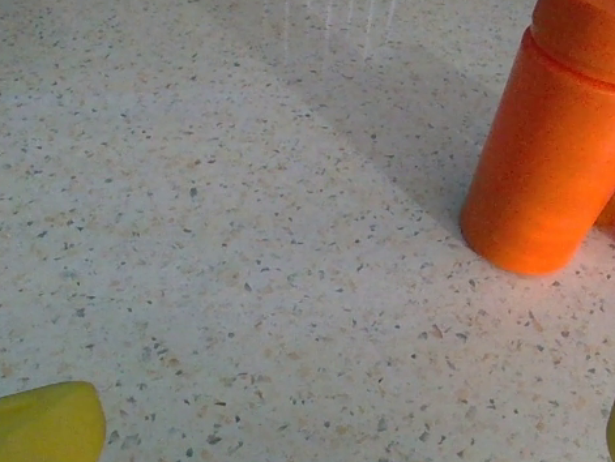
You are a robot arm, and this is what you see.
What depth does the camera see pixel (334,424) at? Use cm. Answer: Around 16.5cm.
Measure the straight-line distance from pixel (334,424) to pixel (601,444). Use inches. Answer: Around 3.5in.
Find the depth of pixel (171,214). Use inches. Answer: Around 8.7in.
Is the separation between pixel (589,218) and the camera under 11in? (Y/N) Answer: Y.
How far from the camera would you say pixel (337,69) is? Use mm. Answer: Around 301mm.
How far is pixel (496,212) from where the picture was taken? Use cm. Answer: Around 19.2cm.
